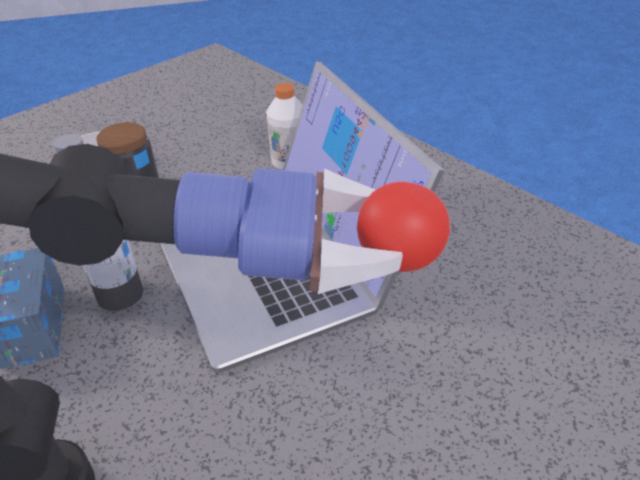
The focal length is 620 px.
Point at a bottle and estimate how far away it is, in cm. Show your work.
Location: (282, 122)
Edges: (271, 152), (291, 85)
Span in pixels = √((291 - 271)² + (152 - 85)²) = 70 px
Physical span ≈ 11.6 cm
Distance = focal length × physical span / span in pixels = 620 × 11.6 / 70 = 102.7 cm
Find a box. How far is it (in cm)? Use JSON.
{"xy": [29, 308], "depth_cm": 69.1}
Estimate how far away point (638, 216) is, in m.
2.061
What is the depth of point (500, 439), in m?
0.628
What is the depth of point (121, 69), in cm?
310.2
